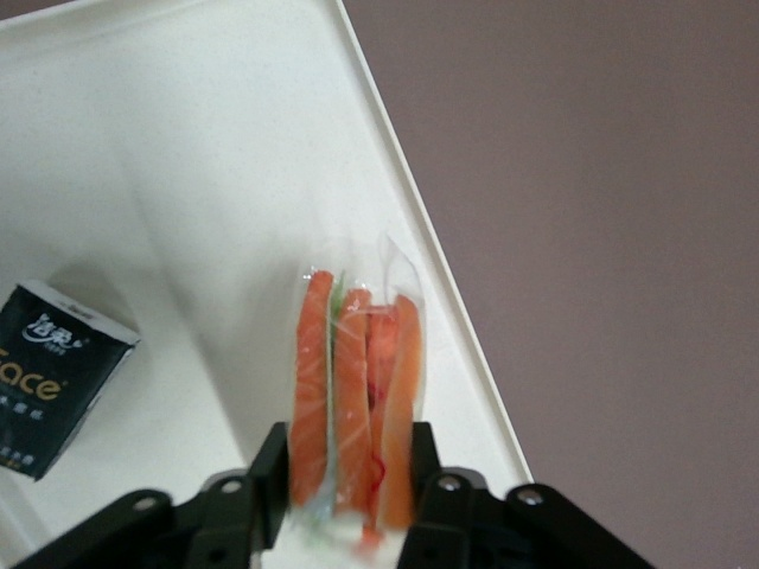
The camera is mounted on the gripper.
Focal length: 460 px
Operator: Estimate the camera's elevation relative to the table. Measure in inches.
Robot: ~10.3 in
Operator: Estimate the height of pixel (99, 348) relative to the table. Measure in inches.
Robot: ~1.1 in
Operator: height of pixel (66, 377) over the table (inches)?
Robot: ~1.2 in
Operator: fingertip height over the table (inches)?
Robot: ~4.5 in
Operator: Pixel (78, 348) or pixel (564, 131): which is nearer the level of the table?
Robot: Pixel (564, 131)
